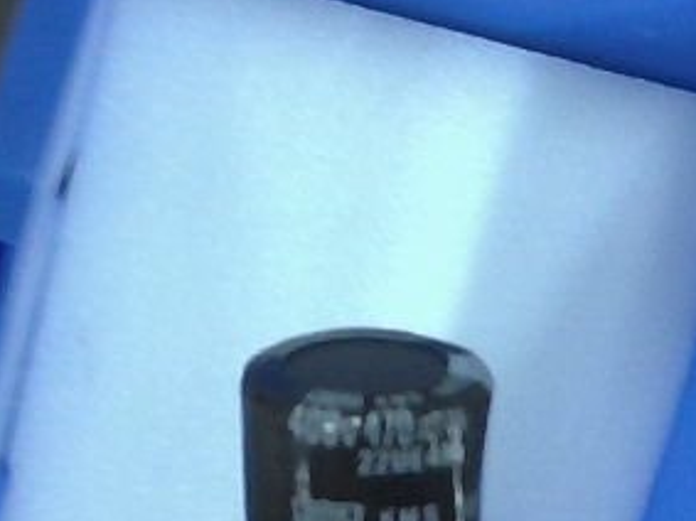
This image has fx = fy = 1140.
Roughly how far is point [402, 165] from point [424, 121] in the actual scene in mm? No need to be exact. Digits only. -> 14
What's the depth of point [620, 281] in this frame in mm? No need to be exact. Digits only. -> 334
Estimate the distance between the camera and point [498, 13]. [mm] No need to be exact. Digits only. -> 296
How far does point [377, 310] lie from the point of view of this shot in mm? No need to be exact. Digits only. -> 324
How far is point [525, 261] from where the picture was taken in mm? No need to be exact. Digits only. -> 329
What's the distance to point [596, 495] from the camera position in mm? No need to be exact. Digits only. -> 345
